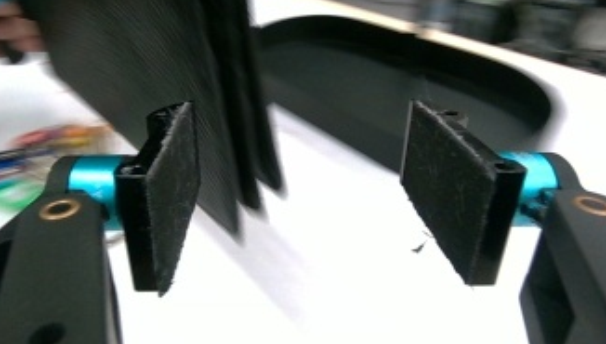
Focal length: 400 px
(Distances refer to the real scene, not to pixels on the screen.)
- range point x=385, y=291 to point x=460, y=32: 153.5cm.
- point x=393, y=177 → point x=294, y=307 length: 12.1cm.
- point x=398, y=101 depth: 36.2cm.
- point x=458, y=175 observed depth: 9.1cm.
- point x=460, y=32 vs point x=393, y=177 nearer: Point x=393, y=177.
